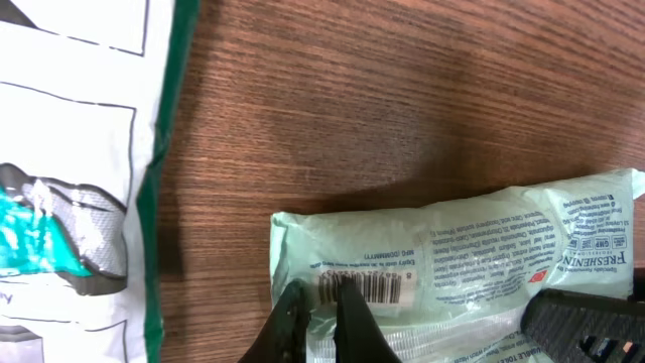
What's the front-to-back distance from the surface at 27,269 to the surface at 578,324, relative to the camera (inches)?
1.6 in
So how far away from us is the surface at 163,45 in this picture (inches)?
2.3 in
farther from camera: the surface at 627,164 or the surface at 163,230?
The surface at 627,164
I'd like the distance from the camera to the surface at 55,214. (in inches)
2.4 in
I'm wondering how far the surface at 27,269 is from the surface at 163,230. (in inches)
1.1 in
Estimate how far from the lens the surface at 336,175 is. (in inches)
3.8 in
